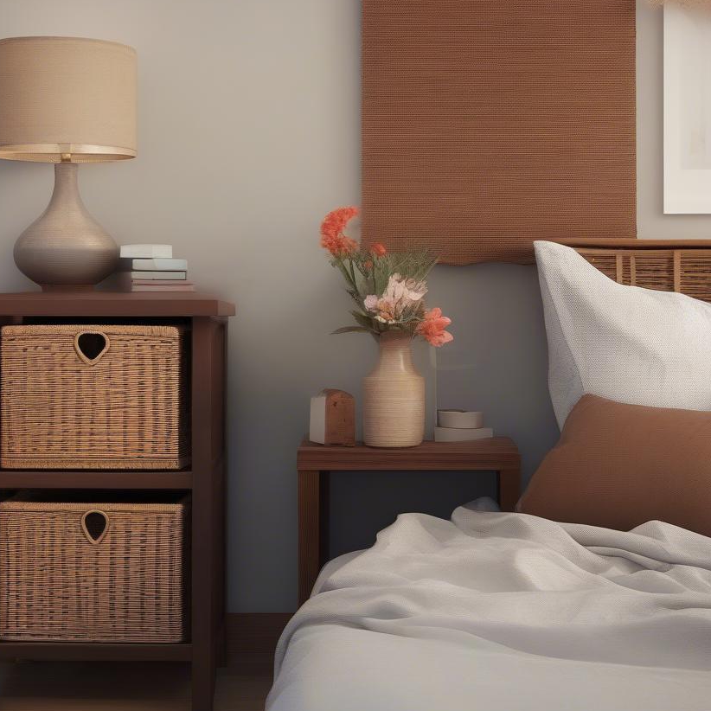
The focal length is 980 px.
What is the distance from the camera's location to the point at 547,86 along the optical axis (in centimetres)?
279

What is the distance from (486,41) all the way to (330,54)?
0.45 metres

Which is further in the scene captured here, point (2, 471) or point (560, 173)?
point (560, 173)

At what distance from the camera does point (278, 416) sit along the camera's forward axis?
2.87 m

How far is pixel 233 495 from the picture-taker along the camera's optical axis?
2.87 meters

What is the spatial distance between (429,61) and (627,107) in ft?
1.91

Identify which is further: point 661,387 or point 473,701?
point 661,387

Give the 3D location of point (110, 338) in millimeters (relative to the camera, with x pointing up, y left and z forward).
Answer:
(41, 597, 2363)

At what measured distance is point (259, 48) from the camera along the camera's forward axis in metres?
2.81

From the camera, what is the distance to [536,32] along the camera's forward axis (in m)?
2.79

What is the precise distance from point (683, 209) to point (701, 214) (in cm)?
6

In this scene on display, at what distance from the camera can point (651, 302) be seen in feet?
8.10

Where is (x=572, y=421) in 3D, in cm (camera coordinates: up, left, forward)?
(-15, -50, 227)

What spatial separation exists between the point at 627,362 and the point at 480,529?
0.62 meters

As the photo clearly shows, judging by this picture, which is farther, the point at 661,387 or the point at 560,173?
the point at 560,173

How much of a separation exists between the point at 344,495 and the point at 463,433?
1.41 feet

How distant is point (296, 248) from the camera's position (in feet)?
9.33

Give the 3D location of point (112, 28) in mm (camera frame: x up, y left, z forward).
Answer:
(945, 701, 2799)

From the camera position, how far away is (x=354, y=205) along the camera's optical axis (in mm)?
2834

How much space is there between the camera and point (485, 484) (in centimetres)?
286

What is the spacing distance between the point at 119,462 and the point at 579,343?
1.19 meters

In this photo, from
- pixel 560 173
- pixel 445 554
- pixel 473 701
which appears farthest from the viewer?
pixel 560 173

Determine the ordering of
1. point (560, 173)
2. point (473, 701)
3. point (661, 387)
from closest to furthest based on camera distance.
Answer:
1. point (473, 701)
2. point (661, 387)
3. point (560, 173)
